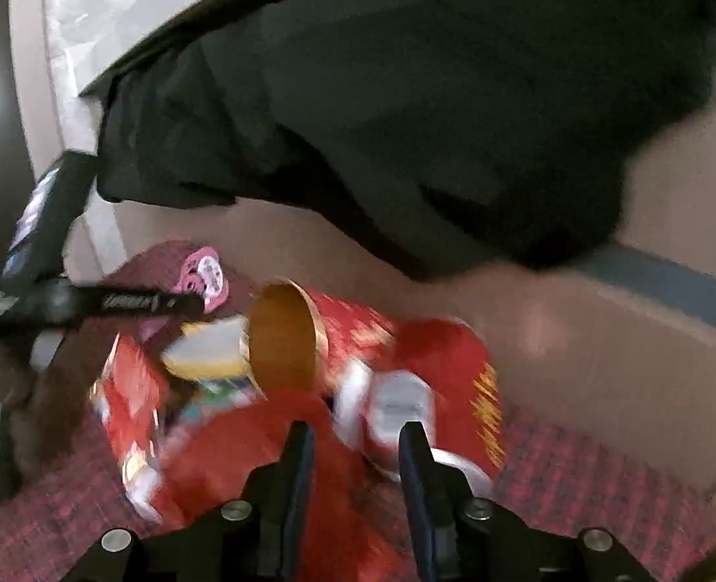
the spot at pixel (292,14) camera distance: 19.3 cm
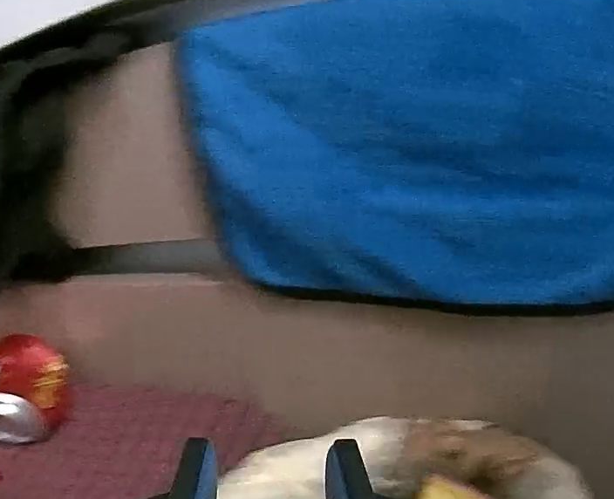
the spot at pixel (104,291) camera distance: 38.3 cm
